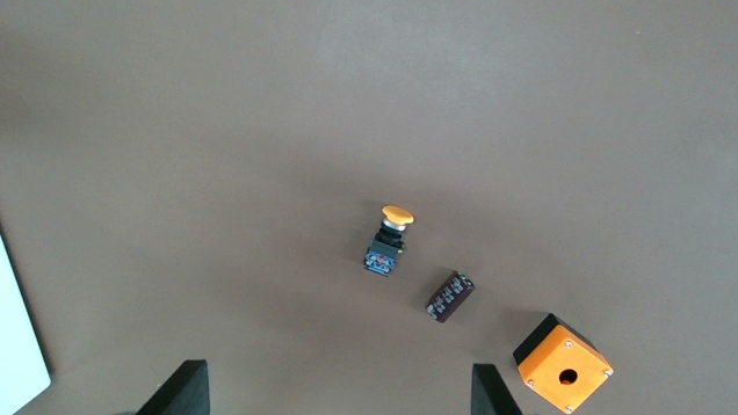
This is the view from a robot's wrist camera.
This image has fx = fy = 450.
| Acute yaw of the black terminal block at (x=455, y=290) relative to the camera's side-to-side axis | 50 deg |
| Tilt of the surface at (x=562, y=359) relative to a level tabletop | 4 deg |
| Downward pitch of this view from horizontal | 76 deg |
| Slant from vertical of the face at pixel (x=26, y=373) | 1 deg |
